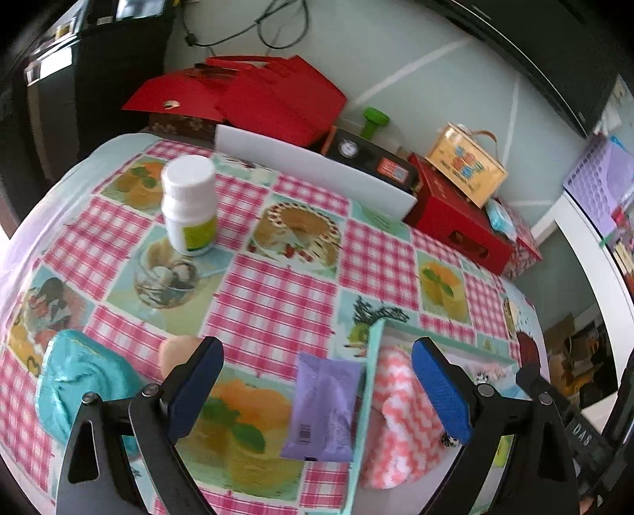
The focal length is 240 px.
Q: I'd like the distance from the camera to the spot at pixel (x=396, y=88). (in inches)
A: 19.3 in.
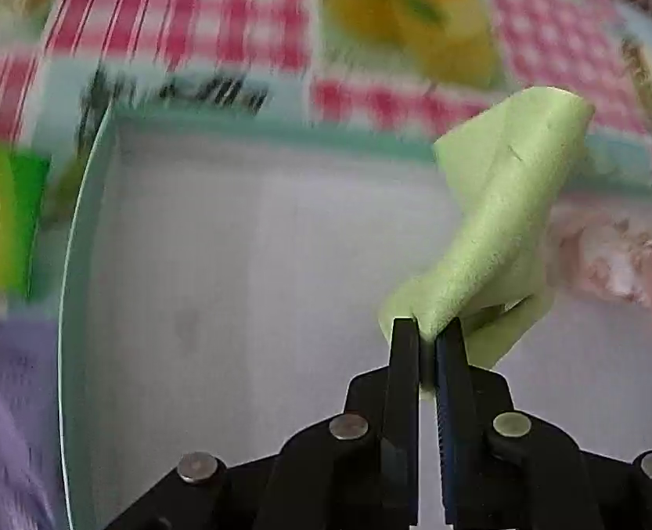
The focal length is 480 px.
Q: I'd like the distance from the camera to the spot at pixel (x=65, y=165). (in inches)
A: 6.3 in.
